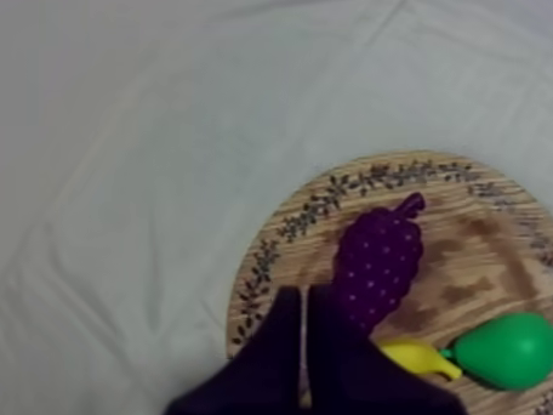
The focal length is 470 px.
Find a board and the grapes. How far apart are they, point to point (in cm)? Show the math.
Board: pixel (514, 232), depth: about 38.5 cm
Grapes: pixel (378, 262), depth: about 36.0 cm
Gap across the image: about 13.3 cm
Depth gap = 38.5 - 36.0 = 2.5 cm
Distance = sqrt(gap across the image^2 + depth gap^2) = sqrt(13.3^2 + 2.5^2) = 13.5 cm
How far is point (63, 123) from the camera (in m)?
0.470
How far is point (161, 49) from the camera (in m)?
0.526
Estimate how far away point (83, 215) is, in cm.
48.9
